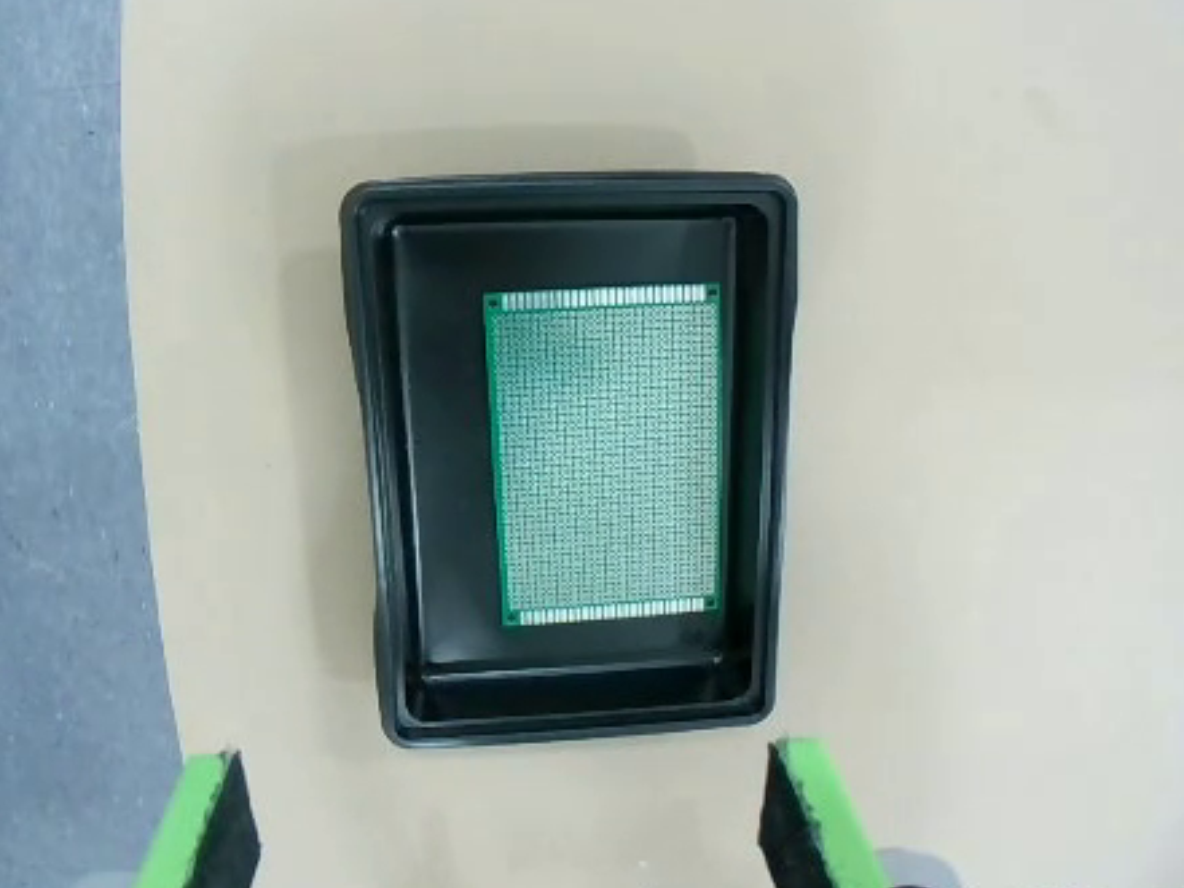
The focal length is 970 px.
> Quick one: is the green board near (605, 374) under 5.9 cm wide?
no
